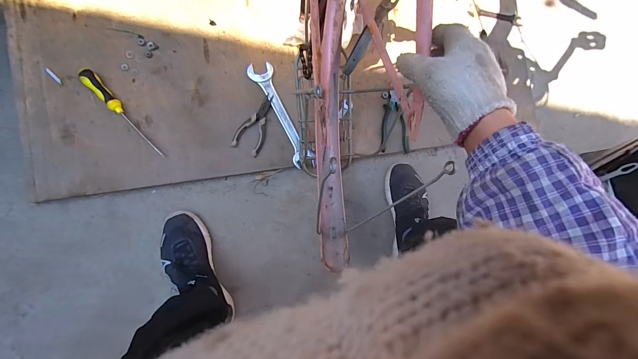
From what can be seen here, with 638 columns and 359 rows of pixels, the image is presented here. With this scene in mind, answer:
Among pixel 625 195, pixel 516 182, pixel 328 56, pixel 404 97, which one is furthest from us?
pixel 625 195

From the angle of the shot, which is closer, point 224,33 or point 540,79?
point 224,33

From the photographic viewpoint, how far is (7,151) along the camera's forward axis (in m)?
0.632

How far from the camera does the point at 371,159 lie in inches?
30.35

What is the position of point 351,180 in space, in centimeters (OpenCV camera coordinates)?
(8.4, 0.3, 75.7)

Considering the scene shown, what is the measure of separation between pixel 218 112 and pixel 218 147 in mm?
83

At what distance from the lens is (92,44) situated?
0.656 meters

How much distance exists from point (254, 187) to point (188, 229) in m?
0.173

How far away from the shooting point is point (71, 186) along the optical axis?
24.60 inches

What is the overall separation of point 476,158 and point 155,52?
2.372ft

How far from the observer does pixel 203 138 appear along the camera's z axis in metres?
0.692

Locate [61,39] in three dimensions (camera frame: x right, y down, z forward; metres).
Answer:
(-0.574, -0.312, 0.651)

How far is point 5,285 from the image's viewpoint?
61.3cm

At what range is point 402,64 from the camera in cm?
33.8

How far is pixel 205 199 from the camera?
0.690 metres

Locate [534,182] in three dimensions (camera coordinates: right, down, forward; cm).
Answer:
(17.2, 0.2, 23.3)

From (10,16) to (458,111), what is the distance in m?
0.939

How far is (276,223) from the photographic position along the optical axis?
0.727 meters

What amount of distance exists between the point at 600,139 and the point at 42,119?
1.481 m

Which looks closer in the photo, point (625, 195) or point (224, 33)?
point (224, 33)

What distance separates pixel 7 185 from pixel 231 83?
20.42 inches

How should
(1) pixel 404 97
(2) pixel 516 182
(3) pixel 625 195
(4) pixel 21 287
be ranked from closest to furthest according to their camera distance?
(2) pixel 516 182
(1) pixel 404 97
(4) pixel 21 287
(3) pixel 625 195
